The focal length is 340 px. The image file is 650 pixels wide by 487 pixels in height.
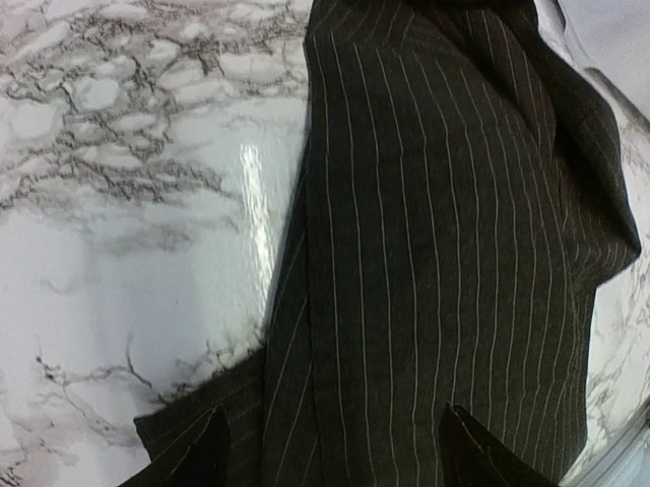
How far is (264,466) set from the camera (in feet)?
0.432

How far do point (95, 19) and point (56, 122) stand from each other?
0.257 feet

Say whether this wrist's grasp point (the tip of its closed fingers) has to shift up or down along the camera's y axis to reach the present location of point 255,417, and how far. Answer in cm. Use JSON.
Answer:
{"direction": "down", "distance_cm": 2.6}

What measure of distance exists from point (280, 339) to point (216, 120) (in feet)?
0.386

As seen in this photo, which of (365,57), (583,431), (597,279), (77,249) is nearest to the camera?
(77,249)

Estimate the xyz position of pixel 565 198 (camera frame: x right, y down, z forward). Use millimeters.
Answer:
(166, -37, 203)

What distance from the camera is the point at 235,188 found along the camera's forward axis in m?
0.167

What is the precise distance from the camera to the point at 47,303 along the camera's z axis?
0.128 metres

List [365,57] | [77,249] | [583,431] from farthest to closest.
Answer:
[583,431]
[365,57]
[77,249]

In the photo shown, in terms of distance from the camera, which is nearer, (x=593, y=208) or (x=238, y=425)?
(x=238, y=425)

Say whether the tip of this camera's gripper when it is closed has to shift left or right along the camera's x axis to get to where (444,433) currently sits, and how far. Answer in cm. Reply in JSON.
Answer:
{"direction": "right", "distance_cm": 3.3}

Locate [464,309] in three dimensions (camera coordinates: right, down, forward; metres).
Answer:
(0.063, 0.028, 0.153)

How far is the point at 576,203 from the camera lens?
21.5 centimetres

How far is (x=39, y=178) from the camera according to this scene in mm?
133

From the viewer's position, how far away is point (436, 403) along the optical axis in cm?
15.0

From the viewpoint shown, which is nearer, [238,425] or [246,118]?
[238,425]

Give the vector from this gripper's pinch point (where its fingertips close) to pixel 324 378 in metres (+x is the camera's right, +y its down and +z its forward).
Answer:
(-0.004, 0.004, 0.051)

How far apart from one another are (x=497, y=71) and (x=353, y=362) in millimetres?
194

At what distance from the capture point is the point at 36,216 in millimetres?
131

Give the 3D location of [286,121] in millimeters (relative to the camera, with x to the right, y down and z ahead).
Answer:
(-25, -72, 180)

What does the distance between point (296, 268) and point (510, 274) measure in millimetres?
106

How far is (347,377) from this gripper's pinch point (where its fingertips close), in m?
0.052

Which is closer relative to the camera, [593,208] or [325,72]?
[325,72]

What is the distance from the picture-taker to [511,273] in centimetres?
15.7

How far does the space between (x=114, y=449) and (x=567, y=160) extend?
1.117ft

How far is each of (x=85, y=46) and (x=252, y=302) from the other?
188 millimetres

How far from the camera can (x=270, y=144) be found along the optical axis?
0.176 m
